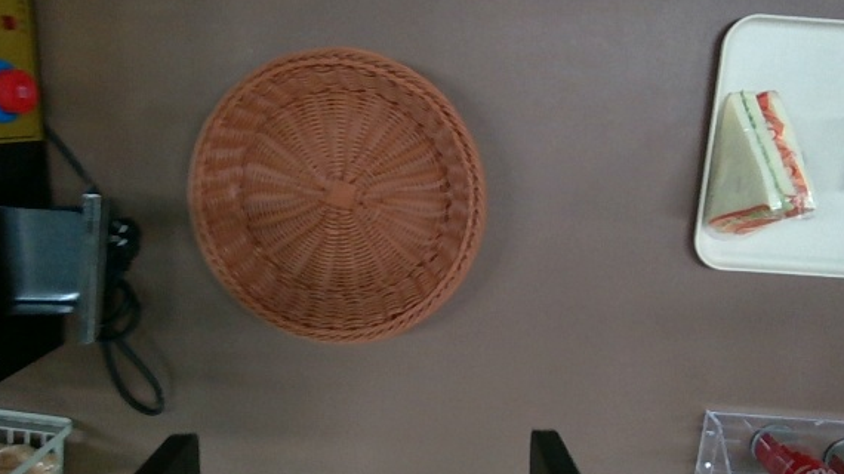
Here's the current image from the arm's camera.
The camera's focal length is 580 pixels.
If you rescaled a life-size picture of the reddish-brown wicker basket at (x=339, y=185) to the real size of the sandwich, would it get smaller? Format: JSON -> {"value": "yes"}
Should a planner that only sees the left half of the picture be able to grasp the sandwich? Format: JSON -> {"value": "no"}
